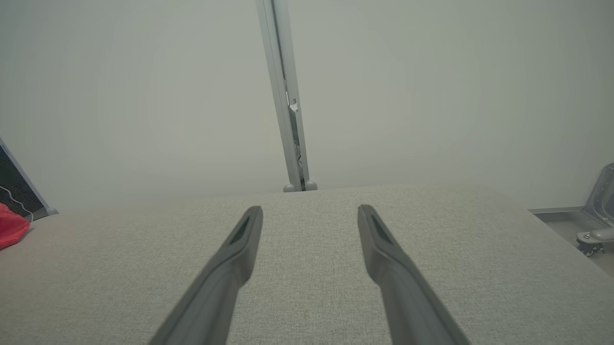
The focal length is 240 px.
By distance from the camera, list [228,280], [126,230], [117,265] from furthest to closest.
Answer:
[126,230] > [117,265] > [228,280]

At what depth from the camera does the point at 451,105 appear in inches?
25.92

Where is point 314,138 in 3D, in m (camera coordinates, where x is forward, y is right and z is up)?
(0.741, 0.028, 0.162)

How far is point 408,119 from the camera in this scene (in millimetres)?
688

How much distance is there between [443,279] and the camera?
25.6cm

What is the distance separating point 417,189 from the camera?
1.457 ft

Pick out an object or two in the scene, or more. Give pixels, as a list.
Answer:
- shirt (10, 230)

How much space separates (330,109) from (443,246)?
0.51m

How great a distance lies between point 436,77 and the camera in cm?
63.1

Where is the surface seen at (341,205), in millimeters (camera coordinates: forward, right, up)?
(414, 63, -27)

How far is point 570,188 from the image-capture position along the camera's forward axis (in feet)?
2.44

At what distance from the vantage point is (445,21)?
570 mm

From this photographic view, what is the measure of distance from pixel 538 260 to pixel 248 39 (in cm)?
73.4

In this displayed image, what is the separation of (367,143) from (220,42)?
1.640ft

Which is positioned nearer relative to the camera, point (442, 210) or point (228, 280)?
point (228, 280)

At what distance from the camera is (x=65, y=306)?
0.28m

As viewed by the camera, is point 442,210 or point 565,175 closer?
point 442,210

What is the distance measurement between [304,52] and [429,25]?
1.052 feet
